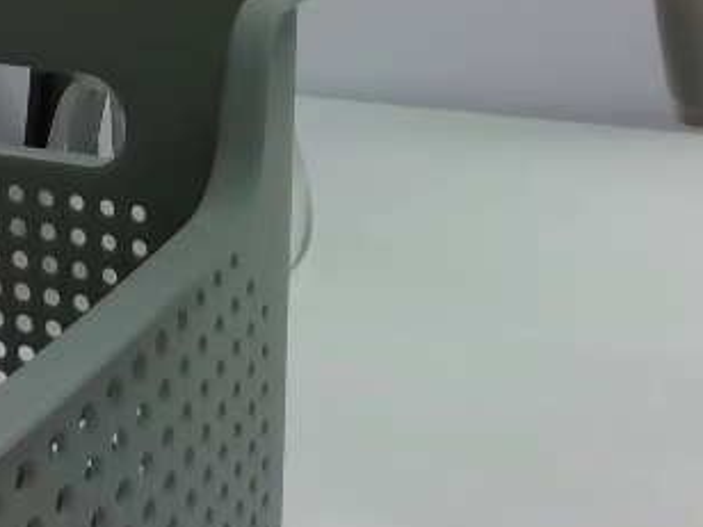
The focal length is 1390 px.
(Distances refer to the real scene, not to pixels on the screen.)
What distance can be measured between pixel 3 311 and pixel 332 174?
393 millimetres

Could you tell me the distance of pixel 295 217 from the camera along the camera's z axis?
2.208ft

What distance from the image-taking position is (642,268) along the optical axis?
0.663m

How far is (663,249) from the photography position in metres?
0.681

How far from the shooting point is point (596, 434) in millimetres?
515

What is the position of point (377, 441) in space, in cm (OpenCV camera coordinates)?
(0.9, 6.5, 50.6)

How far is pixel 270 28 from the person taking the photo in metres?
0.272

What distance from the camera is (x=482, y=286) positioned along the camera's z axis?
0.641 metres

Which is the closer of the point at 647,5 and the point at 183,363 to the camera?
the point at 183,363

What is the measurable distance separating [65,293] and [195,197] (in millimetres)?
56

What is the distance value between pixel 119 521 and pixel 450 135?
63.2cm

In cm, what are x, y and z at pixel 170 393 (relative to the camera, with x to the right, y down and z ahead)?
(-3.4, 2.5, 26.0)

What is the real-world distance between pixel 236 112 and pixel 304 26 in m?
0.669

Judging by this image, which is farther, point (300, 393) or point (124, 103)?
point (300, 393)

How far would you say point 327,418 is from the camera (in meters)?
0.522

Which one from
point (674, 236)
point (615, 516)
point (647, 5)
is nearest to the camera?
point (615, 516)

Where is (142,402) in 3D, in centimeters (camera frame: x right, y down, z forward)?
(-3.7, 2.5, 24.6)

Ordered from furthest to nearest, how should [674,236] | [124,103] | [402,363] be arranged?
[674,236] → [402,363] → [124,103]

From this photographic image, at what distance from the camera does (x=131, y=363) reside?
0.783 feet

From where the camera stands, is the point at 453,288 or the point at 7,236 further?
the point at 453,288

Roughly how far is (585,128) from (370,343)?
0.333 m

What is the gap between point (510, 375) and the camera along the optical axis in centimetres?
55.8

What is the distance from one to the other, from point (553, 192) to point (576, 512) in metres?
0.317
